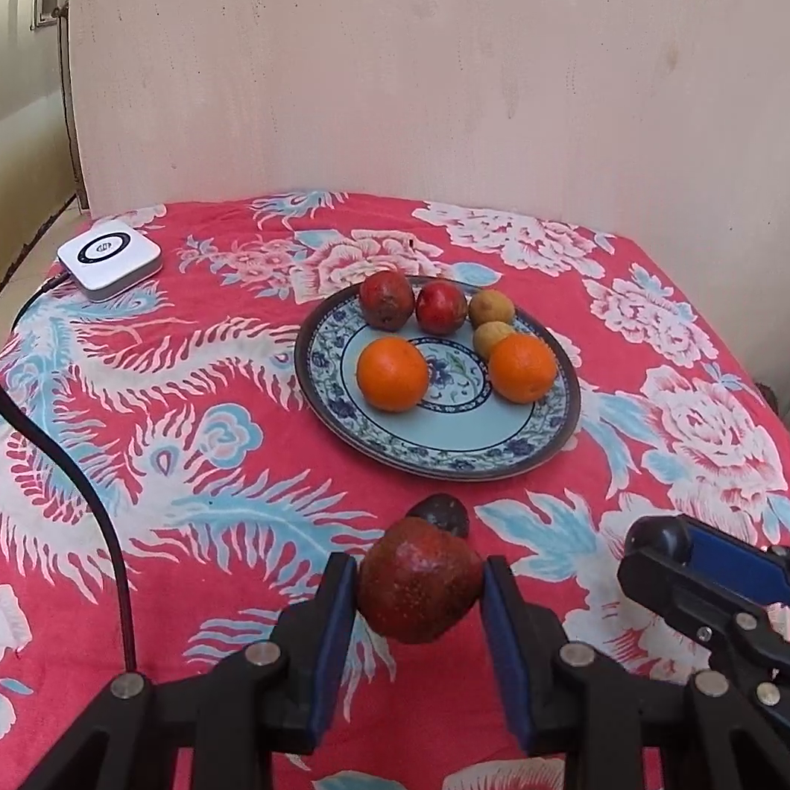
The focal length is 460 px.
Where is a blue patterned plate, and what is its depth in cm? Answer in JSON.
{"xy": [463, 433], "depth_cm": 21.5}
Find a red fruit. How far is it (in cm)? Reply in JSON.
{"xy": [439, 302], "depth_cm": 23.6}
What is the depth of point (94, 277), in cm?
22.8
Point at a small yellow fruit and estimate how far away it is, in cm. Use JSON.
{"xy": [489, 305], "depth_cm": 24.4}
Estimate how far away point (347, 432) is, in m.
0.191
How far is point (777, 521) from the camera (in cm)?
22.1
